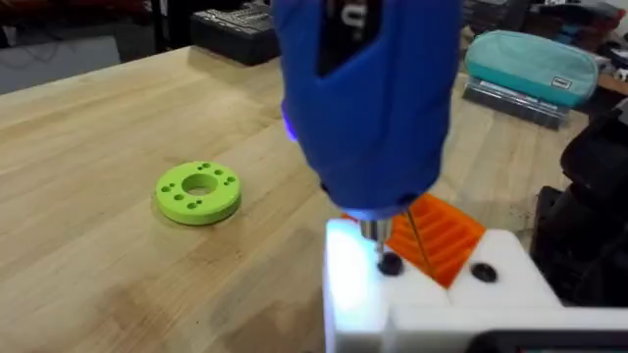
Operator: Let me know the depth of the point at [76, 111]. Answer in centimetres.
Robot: Approximately 49.9 cm.
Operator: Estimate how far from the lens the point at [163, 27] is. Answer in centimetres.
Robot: Approximately 266.0 cm.
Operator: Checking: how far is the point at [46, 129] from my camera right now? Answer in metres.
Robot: Approximately 0.458 m.
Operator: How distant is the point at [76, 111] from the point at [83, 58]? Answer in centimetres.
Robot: Approximately 106.4 cm.
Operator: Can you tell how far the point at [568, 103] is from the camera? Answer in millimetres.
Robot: Approximately 677 mm.
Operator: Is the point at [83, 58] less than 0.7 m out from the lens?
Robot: No.
